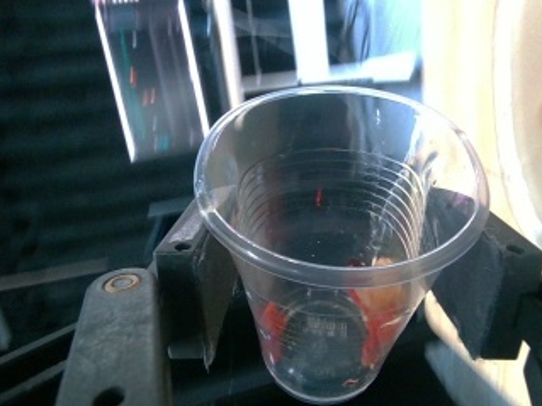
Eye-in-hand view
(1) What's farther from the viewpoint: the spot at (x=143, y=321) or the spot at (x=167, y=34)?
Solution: the spot at (x=167, y=34)
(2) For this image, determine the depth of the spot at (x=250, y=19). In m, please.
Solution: 1.83m
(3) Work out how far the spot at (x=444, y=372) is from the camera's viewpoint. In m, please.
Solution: 1.43m
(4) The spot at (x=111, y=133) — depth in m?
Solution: 2.02m
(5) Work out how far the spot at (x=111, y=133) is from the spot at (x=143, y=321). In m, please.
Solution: 2.17m
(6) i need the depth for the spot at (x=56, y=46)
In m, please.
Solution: 1.94m
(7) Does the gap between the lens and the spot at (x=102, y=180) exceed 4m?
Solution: no
